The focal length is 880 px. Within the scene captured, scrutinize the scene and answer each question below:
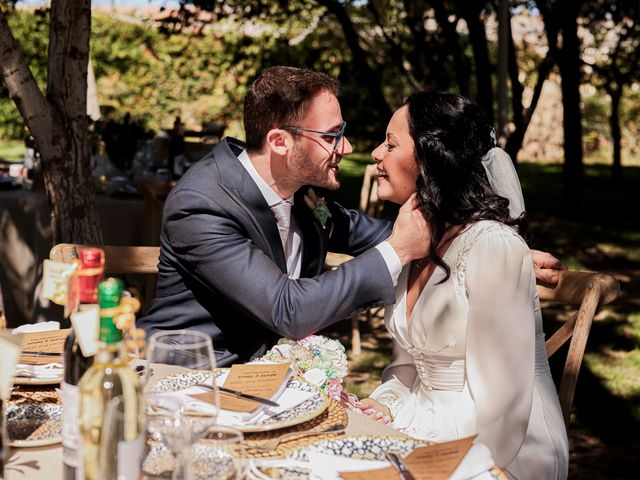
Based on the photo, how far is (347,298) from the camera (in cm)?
228

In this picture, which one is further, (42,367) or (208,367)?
(42,367)

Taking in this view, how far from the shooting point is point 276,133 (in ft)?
9.01

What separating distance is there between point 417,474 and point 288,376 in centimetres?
49

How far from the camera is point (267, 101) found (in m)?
2.72

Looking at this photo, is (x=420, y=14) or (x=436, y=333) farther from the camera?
(x=420, y=14)

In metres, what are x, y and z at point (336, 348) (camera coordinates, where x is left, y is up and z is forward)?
(-0.05, -0.30, 2.45)

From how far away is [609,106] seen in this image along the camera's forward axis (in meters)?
21.5

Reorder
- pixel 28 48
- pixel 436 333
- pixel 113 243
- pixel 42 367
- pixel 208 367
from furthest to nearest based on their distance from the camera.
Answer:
pixel 28 48 > pixel 113 243 > pixel 436 333 > pixel 42 367 > pixel 208 367

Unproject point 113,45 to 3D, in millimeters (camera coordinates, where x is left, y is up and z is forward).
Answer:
(4016, 3783, 17047)

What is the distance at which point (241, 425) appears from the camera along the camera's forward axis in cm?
174

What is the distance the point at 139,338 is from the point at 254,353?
3.94 ft

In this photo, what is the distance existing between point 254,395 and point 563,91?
10.6 m

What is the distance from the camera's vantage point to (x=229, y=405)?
1832mm

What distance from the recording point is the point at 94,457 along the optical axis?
4.54 feet

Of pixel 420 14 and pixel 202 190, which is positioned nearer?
pixel 202 190

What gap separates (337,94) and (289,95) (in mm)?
187

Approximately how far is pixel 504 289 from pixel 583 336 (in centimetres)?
34

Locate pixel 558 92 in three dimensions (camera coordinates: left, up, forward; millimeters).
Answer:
(-5481, 3390, 20141)

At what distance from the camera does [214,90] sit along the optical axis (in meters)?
17.2

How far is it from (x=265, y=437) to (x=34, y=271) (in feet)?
12.8

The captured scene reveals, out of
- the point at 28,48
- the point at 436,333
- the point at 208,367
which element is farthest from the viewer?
the point at 28,48

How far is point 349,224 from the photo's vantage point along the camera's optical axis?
11.0 feet
